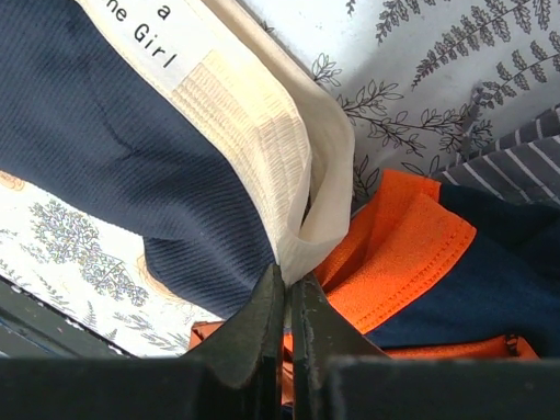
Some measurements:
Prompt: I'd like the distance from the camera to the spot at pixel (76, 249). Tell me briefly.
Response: Maybe 28.2 centimetres.

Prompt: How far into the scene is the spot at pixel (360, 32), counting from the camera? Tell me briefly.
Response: Looks like 14.8 centimetres.

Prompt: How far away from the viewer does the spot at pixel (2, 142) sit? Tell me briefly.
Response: Roughly 20.5 centimetres.

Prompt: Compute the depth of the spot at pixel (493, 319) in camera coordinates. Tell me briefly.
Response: Roughly 14.2 centimetres.

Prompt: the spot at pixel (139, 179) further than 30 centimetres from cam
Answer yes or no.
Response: no

